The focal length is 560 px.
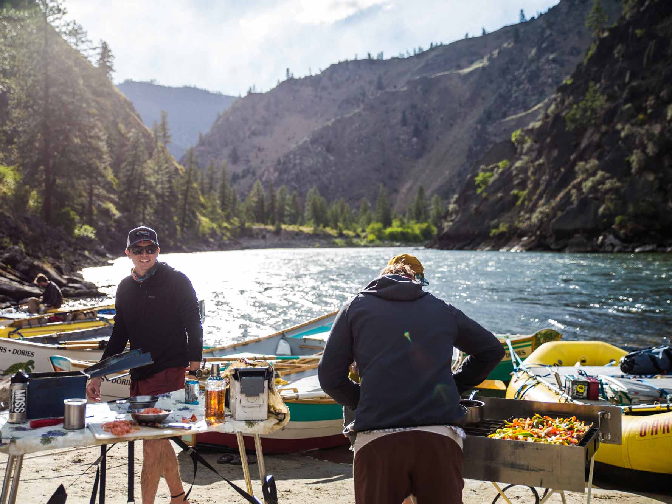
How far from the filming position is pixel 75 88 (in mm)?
50651

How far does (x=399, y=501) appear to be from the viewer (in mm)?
3095

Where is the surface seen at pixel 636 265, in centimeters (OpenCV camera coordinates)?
(2682, 125, 4966)

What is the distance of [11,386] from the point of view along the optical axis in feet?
12.9

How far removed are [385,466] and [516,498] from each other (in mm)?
4488

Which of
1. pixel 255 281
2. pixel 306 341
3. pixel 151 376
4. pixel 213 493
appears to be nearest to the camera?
pixel 151 376

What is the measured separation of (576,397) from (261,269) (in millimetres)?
54980

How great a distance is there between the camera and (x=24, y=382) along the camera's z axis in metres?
3.94

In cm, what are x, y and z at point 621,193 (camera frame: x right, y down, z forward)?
(3690, -753, 7200)

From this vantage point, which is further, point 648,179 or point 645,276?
point 648,179

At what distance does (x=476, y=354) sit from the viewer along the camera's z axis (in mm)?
3649

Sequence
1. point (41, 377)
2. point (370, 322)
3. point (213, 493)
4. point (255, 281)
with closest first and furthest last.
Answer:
1. point (370, 322)
2. point (41, 377)
3. point (213, 493)
4. point (255, 281)

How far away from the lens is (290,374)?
10949mm

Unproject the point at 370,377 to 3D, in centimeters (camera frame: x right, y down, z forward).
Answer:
(20, 72, 323)

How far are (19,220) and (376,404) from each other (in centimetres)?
4492

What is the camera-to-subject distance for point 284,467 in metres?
8.65

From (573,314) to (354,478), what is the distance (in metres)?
27.5

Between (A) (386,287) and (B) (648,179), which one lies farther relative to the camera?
(B) (648,179)

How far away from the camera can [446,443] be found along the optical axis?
314 cm

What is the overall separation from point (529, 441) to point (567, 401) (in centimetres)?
431

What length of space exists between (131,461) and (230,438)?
15.1 ft

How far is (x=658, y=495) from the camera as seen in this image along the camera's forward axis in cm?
745

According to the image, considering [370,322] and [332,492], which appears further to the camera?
[332,492]
